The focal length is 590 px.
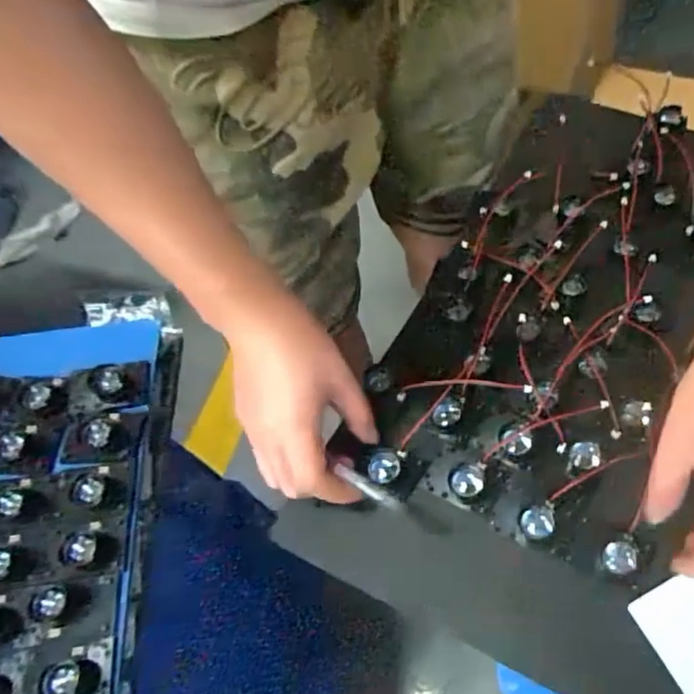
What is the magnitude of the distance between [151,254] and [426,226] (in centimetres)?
34.0

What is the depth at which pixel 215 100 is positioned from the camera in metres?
0.48

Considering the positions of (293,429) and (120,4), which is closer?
(293,429)

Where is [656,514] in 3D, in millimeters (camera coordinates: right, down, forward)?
(177, 96, 293)

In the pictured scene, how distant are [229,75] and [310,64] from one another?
59 millimetres

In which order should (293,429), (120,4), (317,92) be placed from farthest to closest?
(317,92)
(120,4)
(293,429)

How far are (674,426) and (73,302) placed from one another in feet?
4.92

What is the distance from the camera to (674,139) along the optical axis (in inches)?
18.80

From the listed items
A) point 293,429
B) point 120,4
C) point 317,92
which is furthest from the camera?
point 317,92

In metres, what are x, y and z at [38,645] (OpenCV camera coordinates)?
(-0.183, 0.191, 0.395)

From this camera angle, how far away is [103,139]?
36.3cm

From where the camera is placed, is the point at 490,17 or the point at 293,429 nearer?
the point at 293,429

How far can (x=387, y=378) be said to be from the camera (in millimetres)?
441

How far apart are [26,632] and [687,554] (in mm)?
408

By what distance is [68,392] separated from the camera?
48.3 cm

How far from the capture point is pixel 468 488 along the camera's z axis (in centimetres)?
38.0

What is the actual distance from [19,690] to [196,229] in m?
0.30

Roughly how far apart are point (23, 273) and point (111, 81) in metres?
1.28

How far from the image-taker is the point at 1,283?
58.00 inches

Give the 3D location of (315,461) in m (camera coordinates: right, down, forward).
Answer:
(-0.014, 0.074, 0.370)

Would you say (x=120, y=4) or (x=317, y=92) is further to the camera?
(x=317, y=92)

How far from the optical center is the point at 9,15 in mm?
339

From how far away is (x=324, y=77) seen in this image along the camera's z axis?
49.4cm
